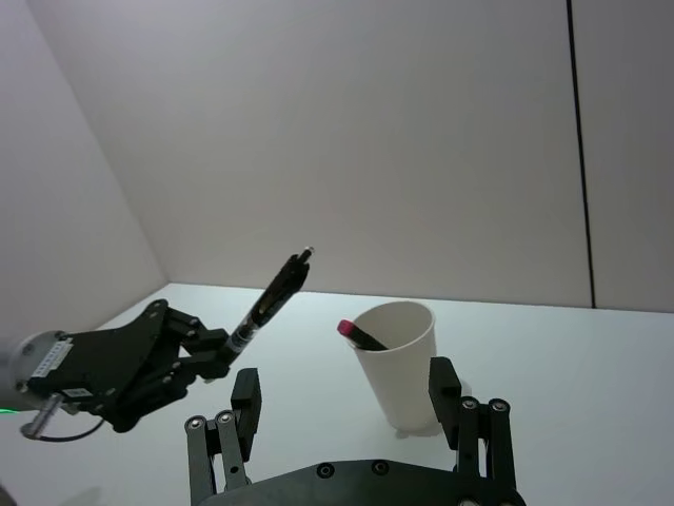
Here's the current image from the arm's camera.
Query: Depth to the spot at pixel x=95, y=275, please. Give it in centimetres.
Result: Roughly 87.6 centimetres
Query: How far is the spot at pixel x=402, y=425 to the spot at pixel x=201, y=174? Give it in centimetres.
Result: Roughly 56.3 centimetres
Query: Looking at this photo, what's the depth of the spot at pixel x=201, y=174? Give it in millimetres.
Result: Roughly 762 millimetres
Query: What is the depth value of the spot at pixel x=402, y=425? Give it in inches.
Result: Roughly 16.7 inches
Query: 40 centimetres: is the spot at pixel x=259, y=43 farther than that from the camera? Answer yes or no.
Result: Yes
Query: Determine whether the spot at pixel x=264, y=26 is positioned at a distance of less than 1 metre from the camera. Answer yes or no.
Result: Yes
